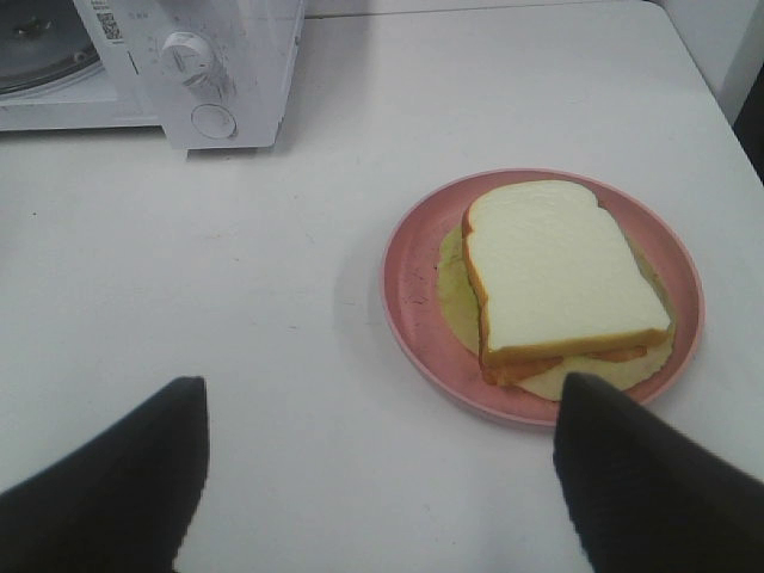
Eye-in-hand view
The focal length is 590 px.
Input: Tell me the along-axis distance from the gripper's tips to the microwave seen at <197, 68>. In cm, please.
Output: 36.8
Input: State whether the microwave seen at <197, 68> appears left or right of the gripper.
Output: left
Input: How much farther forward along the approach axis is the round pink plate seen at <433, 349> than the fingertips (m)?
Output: 0.237
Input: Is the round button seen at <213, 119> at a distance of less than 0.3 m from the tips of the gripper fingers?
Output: nope
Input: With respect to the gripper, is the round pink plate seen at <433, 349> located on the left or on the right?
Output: right
